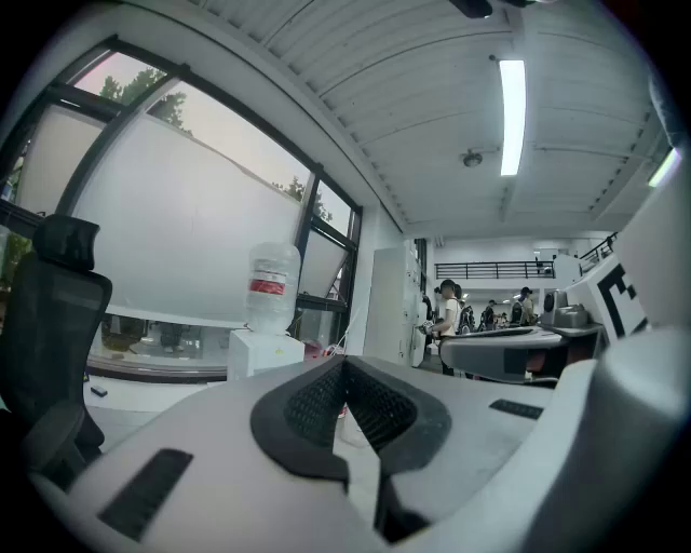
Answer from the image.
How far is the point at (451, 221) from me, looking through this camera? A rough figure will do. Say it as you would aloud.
Two hundred sixty-three centimetres.
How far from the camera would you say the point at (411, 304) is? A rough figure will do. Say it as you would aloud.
One hundred ninety-five centimetres.
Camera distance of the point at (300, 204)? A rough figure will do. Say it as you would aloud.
One hundred fifty-three centimetres.
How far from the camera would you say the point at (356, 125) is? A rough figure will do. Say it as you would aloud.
One hundred thirty-seven centimetres.
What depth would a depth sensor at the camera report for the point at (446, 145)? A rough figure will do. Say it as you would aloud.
One hundred thirty-six centimetres.
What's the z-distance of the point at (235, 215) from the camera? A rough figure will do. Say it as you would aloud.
One hundred four centimetres.
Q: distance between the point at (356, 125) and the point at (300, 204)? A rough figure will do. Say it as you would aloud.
One hundred seven centimetres.
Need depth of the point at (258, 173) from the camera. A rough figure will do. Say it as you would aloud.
One hundred sixteen centimetres.
